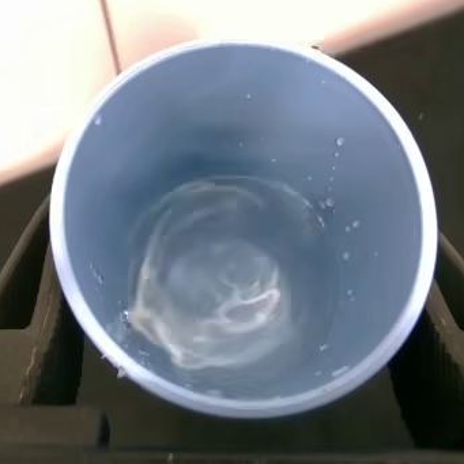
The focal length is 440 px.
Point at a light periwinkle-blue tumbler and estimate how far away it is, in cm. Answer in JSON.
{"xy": [245, 227], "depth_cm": 13.1}
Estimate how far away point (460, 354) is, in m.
0.07
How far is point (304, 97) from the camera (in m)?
0.10
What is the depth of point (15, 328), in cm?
8.5
